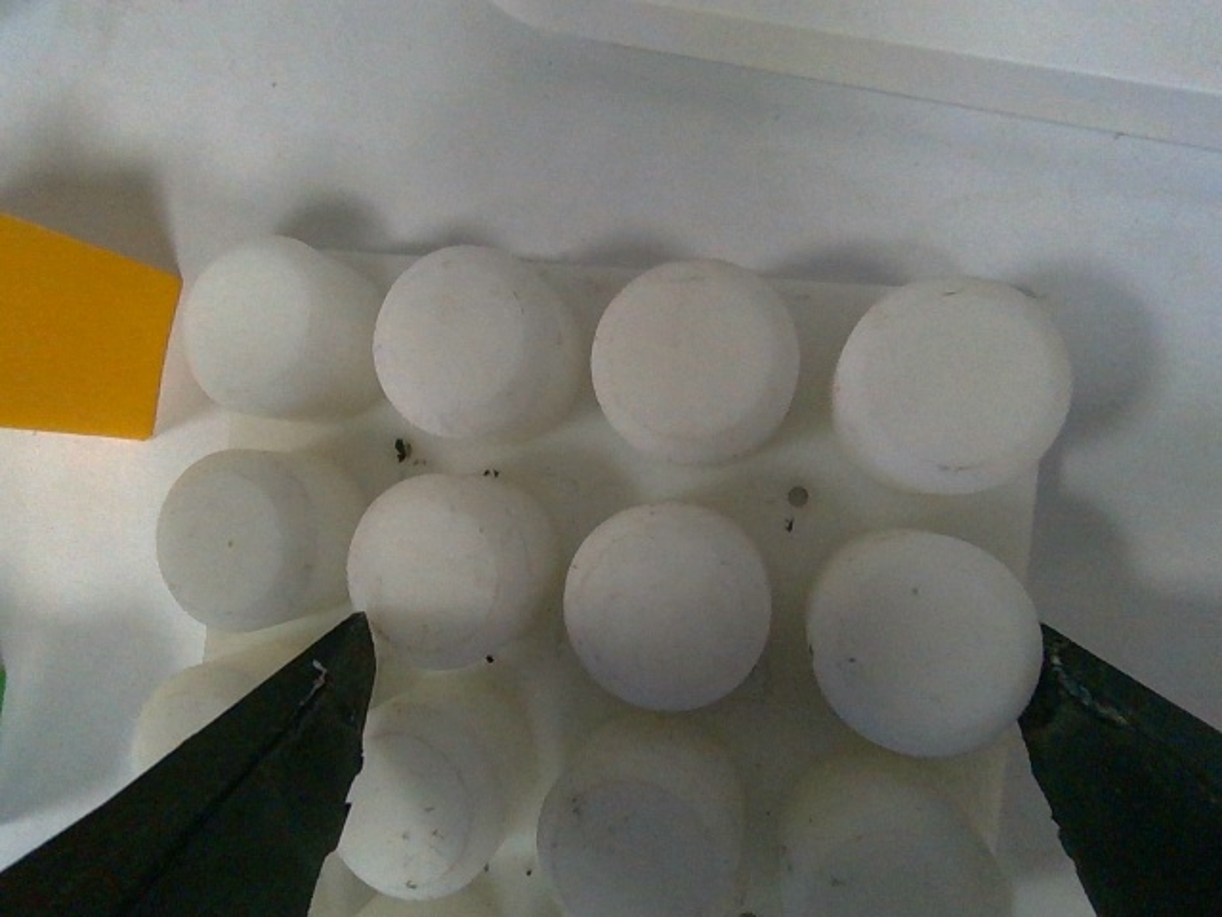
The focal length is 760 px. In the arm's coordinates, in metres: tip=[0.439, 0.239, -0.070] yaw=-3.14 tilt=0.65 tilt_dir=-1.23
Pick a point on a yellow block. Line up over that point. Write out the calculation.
Yellow block: at (86, 314)
Spot straight below the gripper: (671, 638)
Gap right in the image ≈ -0.094 m
Gap up in the image ≈ 0.047 m
Image right, in the arm's axes = (cos(yaw), sin(yaw)) = (cos(-3.14), sin(-3.14)) = (-1.000, -0.002)
Image up, in the arm's axes = (-sin(yaw), cos(yaw)) = (0.002, -1.000)
Move = gap right * image right + gap up * image up = -0.094 * (-1.000, -0.002) + 0.047 * (0.002, -1.000) = (0.094, -0.047) m
Target = tip + move = (0.439, 0.239) + (0.094, -0.047) = (0.533, 0.192) m
Distance to move = sqrt(0.094^2 + (-0.047)^2) = 0.105 m
Lined up before moving (within 0.02 m)? 0.105 >= 0.02, so no
